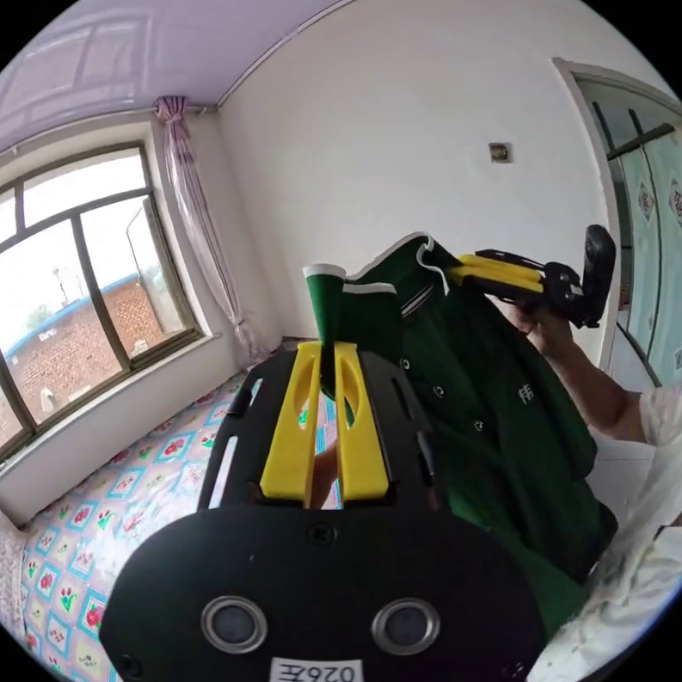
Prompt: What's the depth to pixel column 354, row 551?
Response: 0.04 meters

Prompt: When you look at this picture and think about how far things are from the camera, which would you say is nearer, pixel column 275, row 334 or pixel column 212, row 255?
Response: pixel column 212, row 255

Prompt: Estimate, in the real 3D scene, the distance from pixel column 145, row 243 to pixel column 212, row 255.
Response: 0.67 meters

